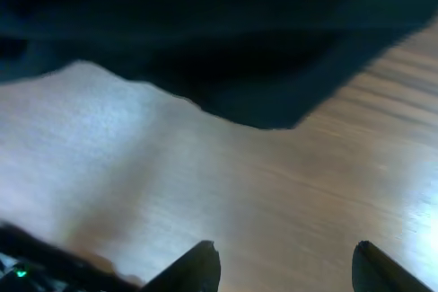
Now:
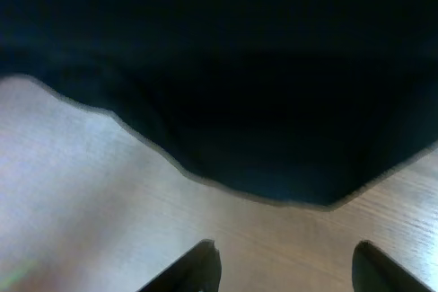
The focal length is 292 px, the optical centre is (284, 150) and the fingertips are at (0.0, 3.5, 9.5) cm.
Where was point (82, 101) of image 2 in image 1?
[126, 76]
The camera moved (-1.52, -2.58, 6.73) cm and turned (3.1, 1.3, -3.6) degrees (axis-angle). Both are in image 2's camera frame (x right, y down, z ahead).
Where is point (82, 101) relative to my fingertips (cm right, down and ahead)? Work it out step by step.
Match in image 1: (126, 76)
Lens distortion: small
With the camera's turn undone = (126, 76) rotated by (-3.1, -1.3, 3.6) degrees = (124, 82)
Parallax in x = 124 − 82 = 42 px
Pixels from centre = 124 − 284 = -160 px
Depth = (focal length × move right − pixels from centre × move ahead) ÷ parallax = (292 × (-1.52) − (-160) × 6.73) ÷ 42 = (-443.84 − (-1076.8)) ÷ 42 = 632.96 ÷ 42 = 15.1 cm
Right of the camera ≈ -10.6 cm
Down from the camera ≈ -2.6 cm
From the fingertips = (right, down, depth) − fingertips = (-10.6, -2.6, 15.1) − (0.0, 3.5, 9.5) = (-10.6, -6.1, 5.6) cm
Is that point where the fingertips would close? no
